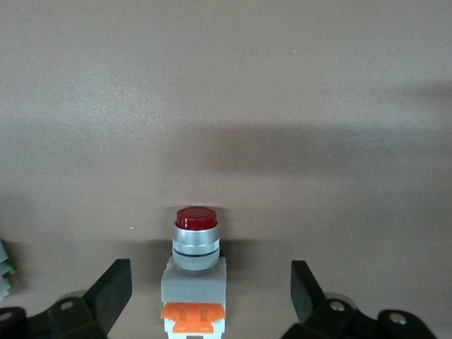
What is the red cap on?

The red cap is on top of a silver ribbed collar.

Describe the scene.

A plain grey-beige surface fills most of the view, with soft shadows across it. Near the bottom centre is a push-button-like part with a red cap, a silver collar and a light grey body with an orange piece. Black gripper fingers reach in at the lower left and right, and part of a grey and green object shows at the left edge.

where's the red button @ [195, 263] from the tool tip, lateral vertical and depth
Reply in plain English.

0.008 m to the left, 0.012 m up and 0.008 m back, relative to the hand.

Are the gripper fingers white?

No, the gripper fingers are black.

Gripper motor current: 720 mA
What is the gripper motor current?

720 mA

